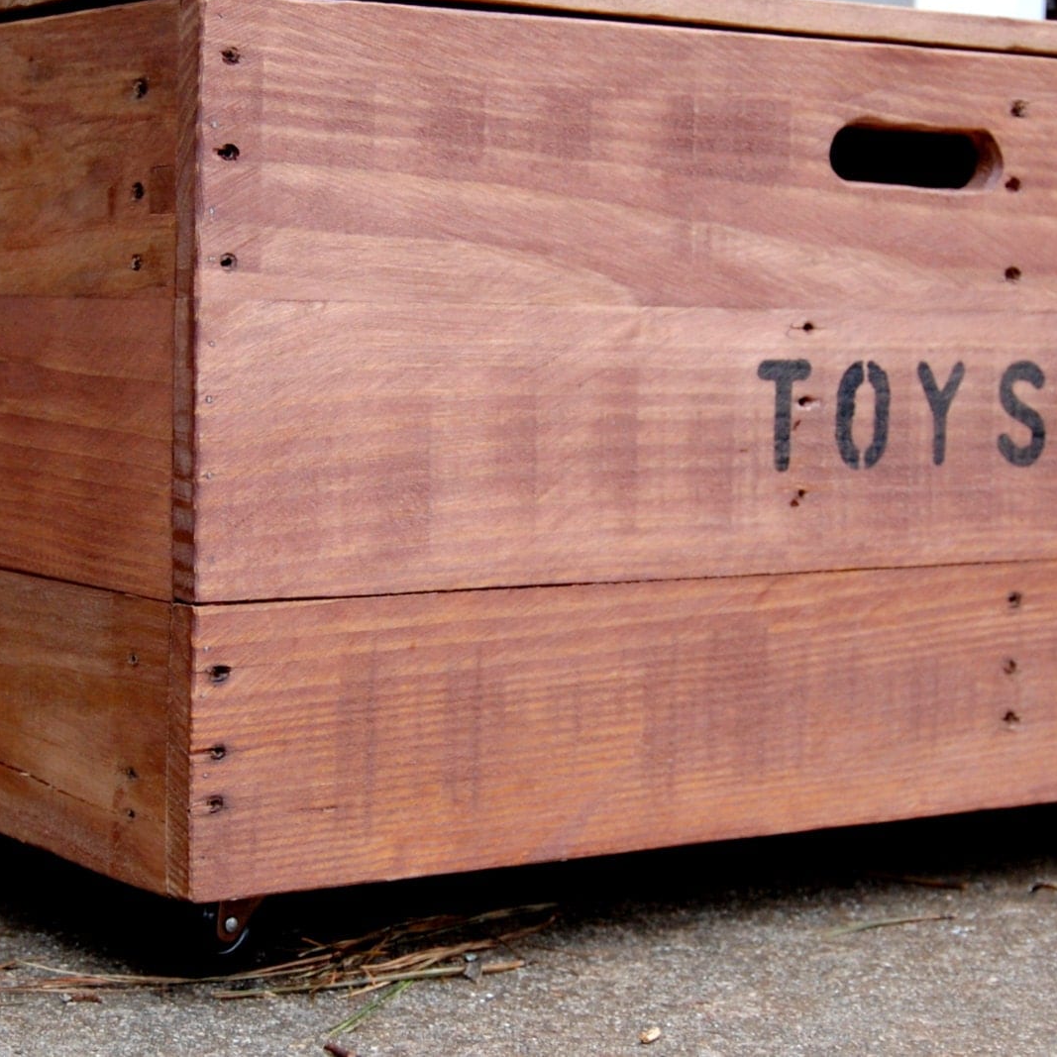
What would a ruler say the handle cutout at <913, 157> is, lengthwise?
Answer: 0.3 ft
